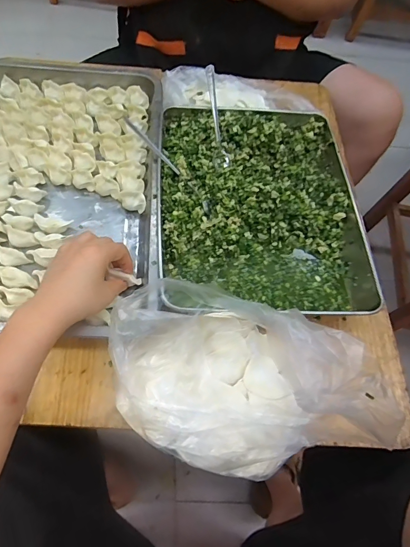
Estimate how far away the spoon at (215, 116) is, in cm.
57.4
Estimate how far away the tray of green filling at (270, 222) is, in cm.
53.8
